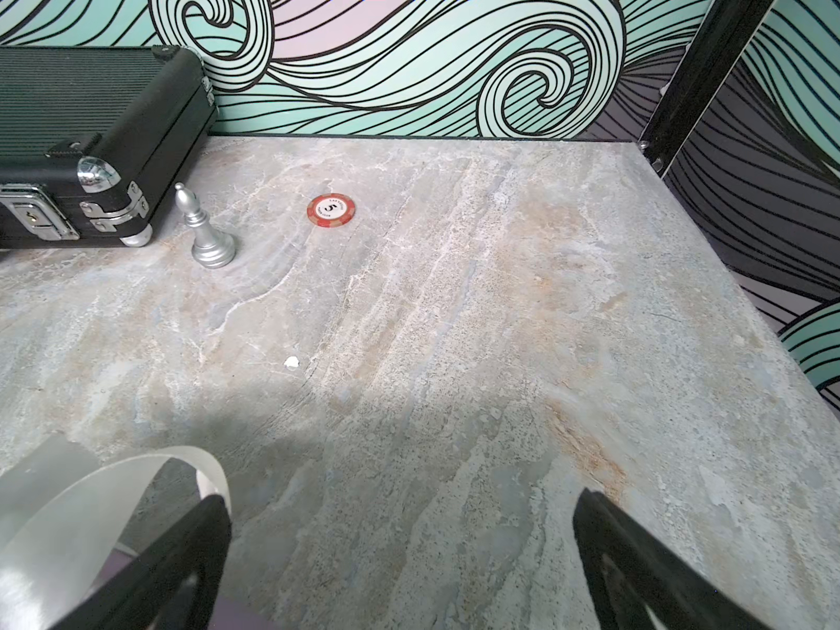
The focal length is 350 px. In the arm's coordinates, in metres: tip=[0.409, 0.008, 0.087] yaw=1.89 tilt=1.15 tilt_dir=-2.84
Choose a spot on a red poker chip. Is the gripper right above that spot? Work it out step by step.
Red poker chip: at (331, 210)
Where the gripper would land: (386, 559)
Offset right in the image ≈ -0.055 m
Offset up in the image ≈ 0.239 m
Image right, in the arm's axes = (cos(yaw), sin(yaw)) = (cos(1.89), sin(1.89)) = (-0.314, 0.949)
Image up, in the arm's axes = (-sin(yaw), cos(yaw)) = (-0.949, -0.314)
Move = offset right × image right + offset up × image up = -0.055 × (-0.314, 0.949) + 0.239 × (-0.949, -0.314) = (-0.210, -0.127) m
Target = tip + move = (0.409, 0.008) + (-0.210, -0.127) = (0.199, -0.119) m
Distance to move = √((-0.210)² + (-0.127)²) = 0.245 m
Lined up (within 0.02 m)? 0.245 ≥ 0.02, so no
